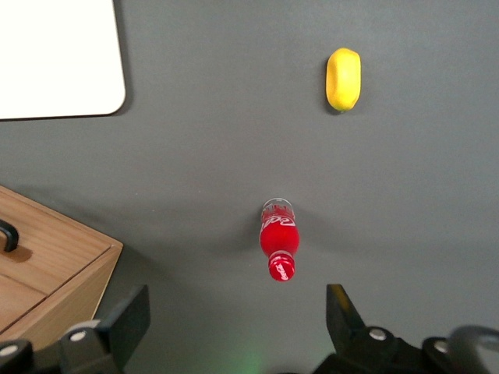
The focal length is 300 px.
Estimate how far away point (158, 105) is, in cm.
46.2
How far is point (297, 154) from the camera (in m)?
0.472
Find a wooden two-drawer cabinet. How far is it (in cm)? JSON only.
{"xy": [47, 248], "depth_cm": 42.1}
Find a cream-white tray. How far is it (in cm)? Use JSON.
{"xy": [58, 57], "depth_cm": 44.9}
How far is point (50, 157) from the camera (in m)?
0.488
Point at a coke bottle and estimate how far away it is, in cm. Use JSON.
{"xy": [278, 244], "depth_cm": 35.4}
